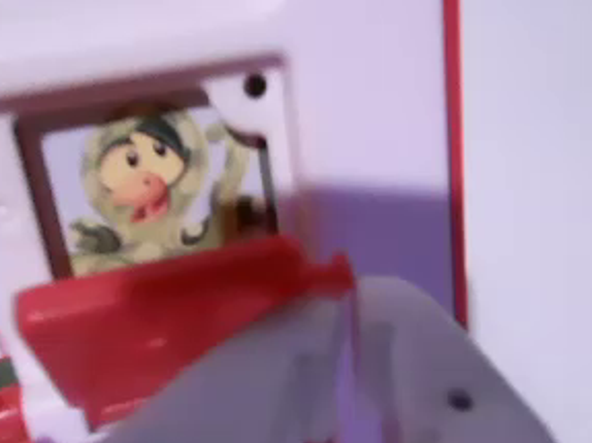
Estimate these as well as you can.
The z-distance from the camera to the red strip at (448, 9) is 7.6 cm.
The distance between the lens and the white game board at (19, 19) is 6.5 cm.
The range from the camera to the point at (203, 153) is 8.1 cm.
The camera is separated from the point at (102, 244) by 8.1 cm.
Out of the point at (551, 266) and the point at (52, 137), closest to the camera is the point at (52, 137).
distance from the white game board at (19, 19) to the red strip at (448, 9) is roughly 4.3 cm
